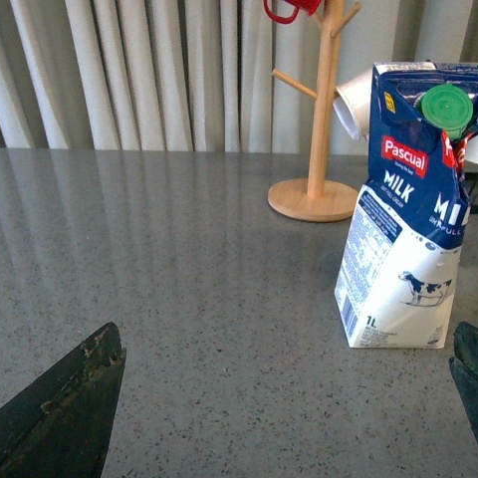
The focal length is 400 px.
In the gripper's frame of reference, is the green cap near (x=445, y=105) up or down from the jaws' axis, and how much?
Go 2.5 cm up.
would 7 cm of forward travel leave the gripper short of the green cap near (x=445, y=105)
yep
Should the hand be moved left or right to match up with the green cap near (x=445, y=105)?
I'd say right.
